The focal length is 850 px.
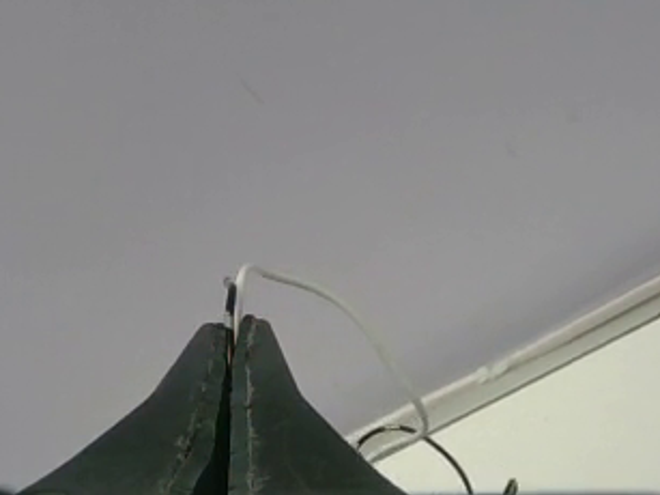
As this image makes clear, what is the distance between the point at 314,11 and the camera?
52.6 centimetres

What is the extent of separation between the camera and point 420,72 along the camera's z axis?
0.558 meters

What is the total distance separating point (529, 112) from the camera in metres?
0.582

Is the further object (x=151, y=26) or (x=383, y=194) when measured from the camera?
(x=383, y=194)

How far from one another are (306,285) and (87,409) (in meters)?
0.246

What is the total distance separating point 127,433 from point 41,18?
47.7 cm

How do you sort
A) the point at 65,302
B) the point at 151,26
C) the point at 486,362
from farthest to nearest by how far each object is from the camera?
the point at 486,362 > the point at 65,302 > the point at 151,26

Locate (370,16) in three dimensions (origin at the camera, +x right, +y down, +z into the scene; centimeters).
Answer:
(2.5, -14.4, 53.0)

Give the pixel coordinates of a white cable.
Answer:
(317, 289)

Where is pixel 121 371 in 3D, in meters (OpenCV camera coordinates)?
(-0.180, 0.106, 0.722)

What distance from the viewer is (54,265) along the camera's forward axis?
0.643 metres

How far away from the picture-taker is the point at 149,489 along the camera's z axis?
77 mm

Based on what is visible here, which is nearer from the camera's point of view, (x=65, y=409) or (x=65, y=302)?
(x=65, y=302)

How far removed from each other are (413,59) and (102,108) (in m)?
0.208

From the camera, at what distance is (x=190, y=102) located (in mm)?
561

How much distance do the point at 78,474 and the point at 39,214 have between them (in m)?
0.563

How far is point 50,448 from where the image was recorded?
30.85 inches

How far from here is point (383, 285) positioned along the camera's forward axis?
2.214 ft
